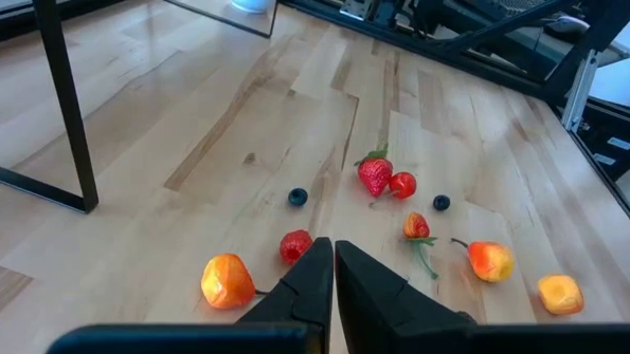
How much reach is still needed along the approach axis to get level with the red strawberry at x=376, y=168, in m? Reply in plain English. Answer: Looking down the gripper's axis, the fingertips are behind the red strawberry at x=376, y=168 by 0.215 m.
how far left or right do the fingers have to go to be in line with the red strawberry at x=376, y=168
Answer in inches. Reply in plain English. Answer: I need to move sideways to line up with the red strawberry at x=376, y=168, and the move is 2.3 in to the right.
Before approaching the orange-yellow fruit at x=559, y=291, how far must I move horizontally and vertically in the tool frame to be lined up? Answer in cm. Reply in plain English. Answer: Aligning the claw with the orange-yellow fruit at x=559, y=291 in the gripper's frame takes 19.3 cm to the right and 10.9 cm down.
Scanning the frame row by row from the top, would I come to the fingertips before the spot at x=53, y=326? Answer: Yes.
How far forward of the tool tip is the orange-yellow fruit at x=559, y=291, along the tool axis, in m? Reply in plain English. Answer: Along the tool axis, the orange-yellow fruit at x=559, y=291 sits beyond the tool tip by 0.131 m.
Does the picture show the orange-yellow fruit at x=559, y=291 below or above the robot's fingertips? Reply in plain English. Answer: The orange-yellow fruit at x=559, y=291 appears below the robot's fingertips in the picture.
